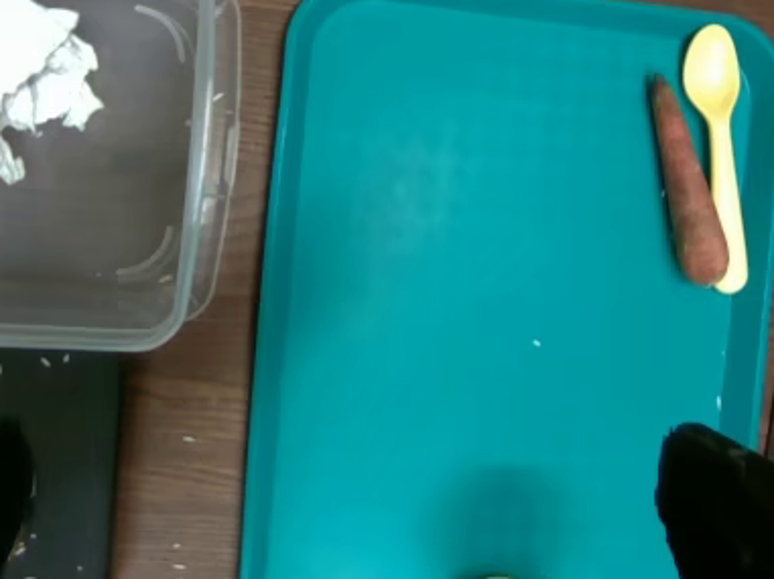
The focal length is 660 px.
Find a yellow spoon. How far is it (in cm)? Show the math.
Location: (714, 84)
Opposite edges: (705, 27), (735, 292)
Size in pixels = sqrt((735 - 705)^2 + (292 - 27)^2) = 267 px
True size: about 15.9 cm
Distance = focal length * true size / size in pixels = 660 * 15.9 / 267 = 39.3 cm
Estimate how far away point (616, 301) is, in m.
0.395
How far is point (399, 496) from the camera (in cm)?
38.3
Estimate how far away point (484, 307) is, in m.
0.386
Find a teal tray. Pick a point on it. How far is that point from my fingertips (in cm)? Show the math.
Where the fingertips would meet: at (340, 448), depth: about 9.5 cm
Teal tray: at (492, 348), depth: about 38.7 cm
Ahead = object depth - fingertip depth = 38.7 - 9.5 = 29.2 cm
Right of the fingertips: about 8.6 cm
Down from the fingertips: about 4.5 cm
Distance = sqrt(ahead^2 + right^2 + down^2) = sqrt(29.2^2 + 8.6^2 + 4.5^2) = 30.8 cm
